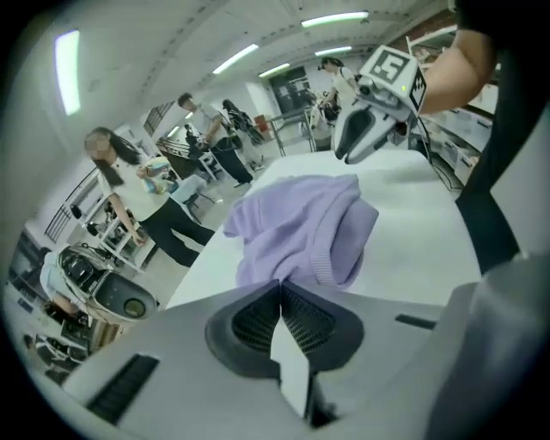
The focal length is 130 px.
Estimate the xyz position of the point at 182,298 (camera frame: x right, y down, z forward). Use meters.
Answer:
(-0.226, 0.194, 0.238)

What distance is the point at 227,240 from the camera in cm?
32.2

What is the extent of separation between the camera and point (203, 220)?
209.9 centimetres

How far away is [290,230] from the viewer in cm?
15.4

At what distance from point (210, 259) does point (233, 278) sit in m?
0.099

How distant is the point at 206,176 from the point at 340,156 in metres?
4.282

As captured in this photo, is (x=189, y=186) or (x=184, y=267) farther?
(x=189, y=186)

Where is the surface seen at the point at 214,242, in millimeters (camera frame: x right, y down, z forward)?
(-174, 70, 334)

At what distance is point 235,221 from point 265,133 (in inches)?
209.43

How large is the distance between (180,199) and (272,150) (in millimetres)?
2751

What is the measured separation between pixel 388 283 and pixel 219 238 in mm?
379

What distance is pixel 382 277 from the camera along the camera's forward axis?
0.497 ft

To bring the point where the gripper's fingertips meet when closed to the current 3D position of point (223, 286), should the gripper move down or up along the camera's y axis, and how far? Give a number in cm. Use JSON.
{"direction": "down", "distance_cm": 8.5}

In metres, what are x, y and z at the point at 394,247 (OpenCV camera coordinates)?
(0.194, 0.051, 0.171)

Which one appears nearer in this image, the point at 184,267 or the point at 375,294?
the point at 375,294

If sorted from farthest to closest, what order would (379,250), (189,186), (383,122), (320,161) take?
(189,186)
(320,161)
(379,250)
(383,122)

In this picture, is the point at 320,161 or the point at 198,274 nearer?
the point at 198,274

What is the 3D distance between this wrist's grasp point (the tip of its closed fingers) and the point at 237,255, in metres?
0.191

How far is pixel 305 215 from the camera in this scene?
157 millimetres

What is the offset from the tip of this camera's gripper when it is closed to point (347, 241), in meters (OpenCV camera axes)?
(0.072, -0.026, 0.026)

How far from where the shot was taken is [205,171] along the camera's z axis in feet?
10.834

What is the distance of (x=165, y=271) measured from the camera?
1540 millimetres

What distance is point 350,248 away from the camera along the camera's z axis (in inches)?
5.27

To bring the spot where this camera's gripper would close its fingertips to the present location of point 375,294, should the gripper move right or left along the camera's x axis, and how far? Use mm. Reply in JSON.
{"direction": "right", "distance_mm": 130}

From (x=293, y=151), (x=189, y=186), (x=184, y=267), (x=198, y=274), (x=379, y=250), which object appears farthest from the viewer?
(x=293, y=151)

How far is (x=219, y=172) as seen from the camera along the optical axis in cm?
371.2

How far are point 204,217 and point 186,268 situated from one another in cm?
96.2
